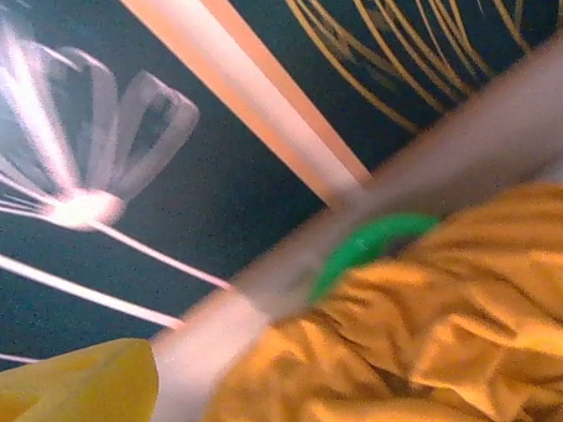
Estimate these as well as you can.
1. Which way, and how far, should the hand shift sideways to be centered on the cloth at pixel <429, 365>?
right: 1.6 inches
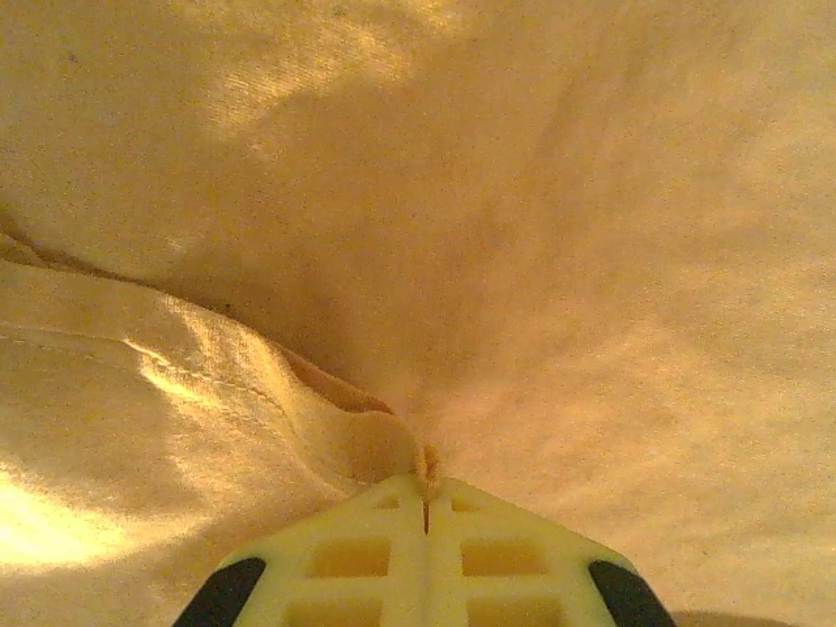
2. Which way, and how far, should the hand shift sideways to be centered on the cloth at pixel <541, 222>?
right: 1.0 inches
